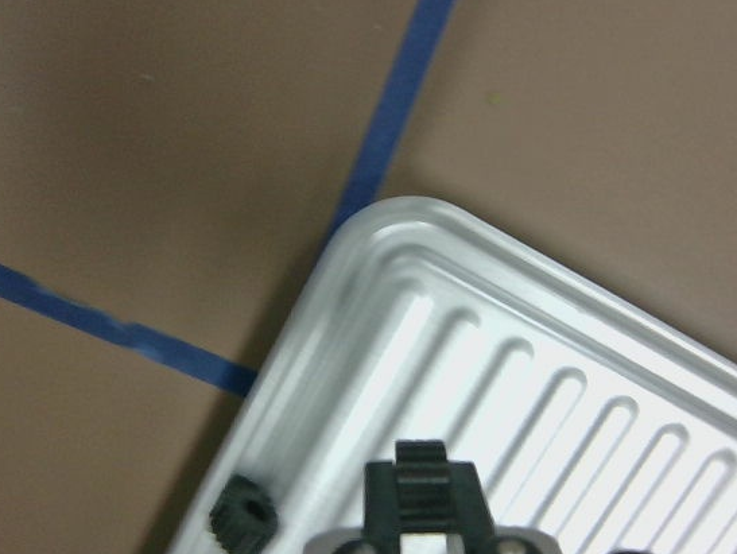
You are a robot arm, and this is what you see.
The range from the camera to the spot at (x=301, y=134) is 19 cm.
The range from the camera to the tray at (x=383, y=243) is 19 cm.
The range from the camera to the spot at (x=554, y=233) is 19 cm.
The range from the camera to the spot at (x=625, y=174) is 19 cm.
The range from the camera to the spot at (x=578, y=282) is 19 cm.
The range from the camera to the spot at (x=283, y=134) is 19 cm.
